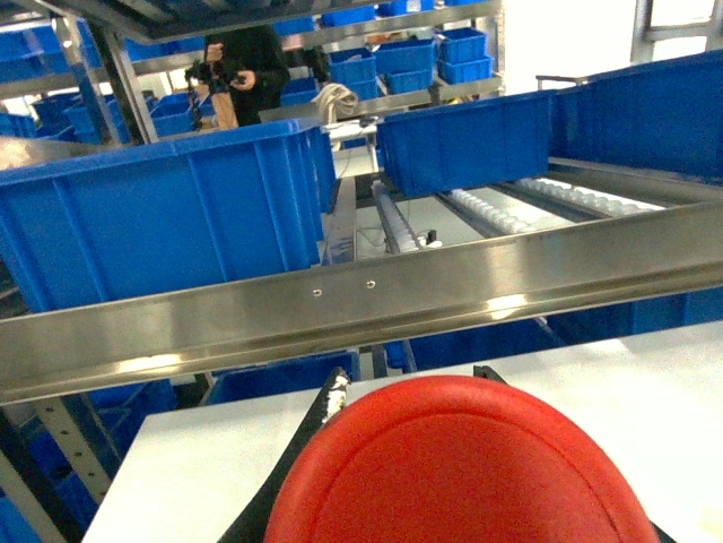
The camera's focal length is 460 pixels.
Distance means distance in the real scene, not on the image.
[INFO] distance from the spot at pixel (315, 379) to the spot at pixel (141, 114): 74.9 cm
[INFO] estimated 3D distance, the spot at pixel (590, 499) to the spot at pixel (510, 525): 1.3 cm
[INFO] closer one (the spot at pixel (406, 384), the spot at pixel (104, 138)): the spot at pixel (406, 384)
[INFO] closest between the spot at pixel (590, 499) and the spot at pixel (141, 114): the spot at pixel (590, 499)
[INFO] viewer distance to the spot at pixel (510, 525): 7.0 cm
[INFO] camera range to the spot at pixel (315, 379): 110.5 cm
